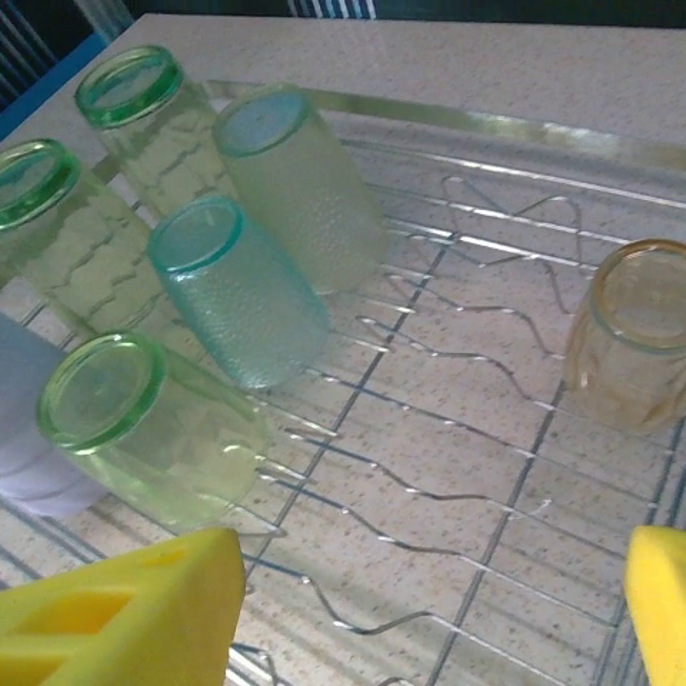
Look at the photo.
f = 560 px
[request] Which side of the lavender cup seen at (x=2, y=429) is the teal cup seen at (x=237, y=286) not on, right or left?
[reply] left
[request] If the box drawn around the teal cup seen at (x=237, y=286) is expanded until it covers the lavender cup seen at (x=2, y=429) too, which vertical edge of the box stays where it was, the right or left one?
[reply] right
